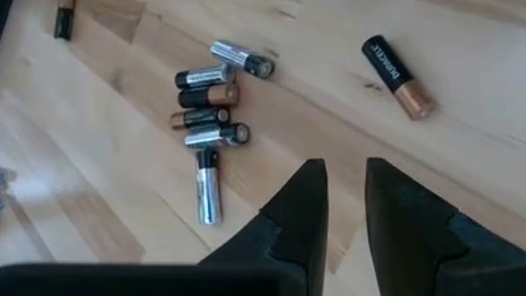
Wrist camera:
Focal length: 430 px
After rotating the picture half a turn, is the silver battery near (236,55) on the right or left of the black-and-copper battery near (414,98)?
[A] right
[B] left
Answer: [A]
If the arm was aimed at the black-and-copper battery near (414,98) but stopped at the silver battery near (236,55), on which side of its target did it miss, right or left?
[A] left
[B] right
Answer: [A]
